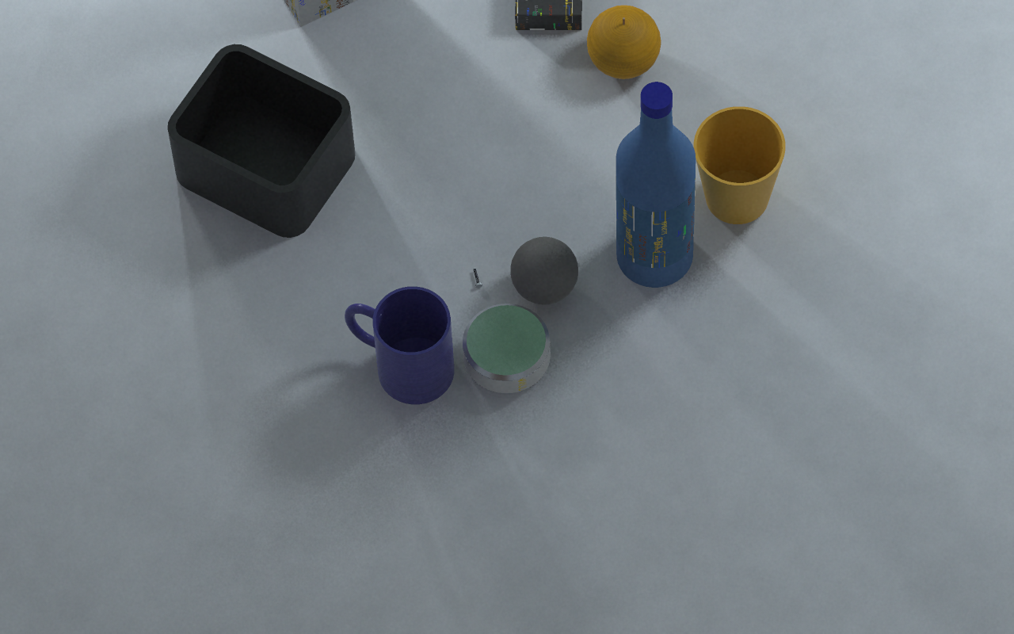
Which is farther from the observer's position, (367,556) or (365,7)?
(365,7)

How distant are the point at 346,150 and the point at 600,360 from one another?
0.334 m

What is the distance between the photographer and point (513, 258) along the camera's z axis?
422.9cm

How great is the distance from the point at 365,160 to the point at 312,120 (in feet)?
0.218

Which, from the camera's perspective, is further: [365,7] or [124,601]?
[365,7]

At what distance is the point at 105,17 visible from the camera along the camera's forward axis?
442.8cm

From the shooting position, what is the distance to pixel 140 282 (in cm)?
428.0

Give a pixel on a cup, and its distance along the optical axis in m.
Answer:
(738,162), 4.309 m

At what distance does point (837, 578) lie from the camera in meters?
4.108

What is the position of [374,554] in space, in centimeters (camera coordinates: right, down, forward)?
(-12.7, 22.6, 413.2)

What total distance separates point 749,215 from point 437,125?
0.333 meters

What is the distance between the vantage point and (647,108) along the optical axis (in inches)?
158.01

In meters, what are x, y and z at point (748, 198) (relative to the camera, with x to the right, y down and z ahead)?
(0.236, -0.116, 4.233)

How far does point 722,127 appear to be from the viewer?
4259mm

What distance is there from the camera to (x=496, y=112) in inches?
171.78

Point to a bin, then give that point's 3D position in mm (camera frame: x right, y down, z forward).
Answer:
(261, 140), at (-246, -177, 4350)

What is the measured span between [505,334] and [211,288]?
0.302m

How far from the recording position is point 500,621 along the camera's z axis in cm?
409.6
